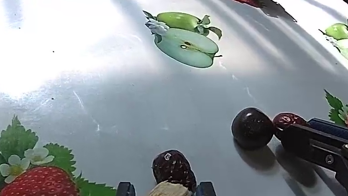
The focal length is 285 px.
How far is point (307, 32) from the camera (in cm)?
33.7
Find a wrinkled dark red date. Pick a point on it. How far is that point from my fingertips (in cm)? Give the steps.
Where the fingertips would meet: at (165, 190), depth: about 13.1 cm
Wrinkled dark red date: at (174, 168), depth: about 13.9 cm
Forward = object depth - fingertip depth = 13.9 - 13.1 = 0.8 cm
Right of the fingertips: about 0.5 cm
Down from the fingertips: about -0.9 cm
Straight-line distance = sqrt(forward^2 + right^2 + down^2) = sqrt(0.8^2 + 0.5^2 + (-0.9)^2) = 1.3 cm
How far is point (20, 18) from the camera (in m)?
0.218
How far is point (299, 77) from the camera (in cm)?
25.2
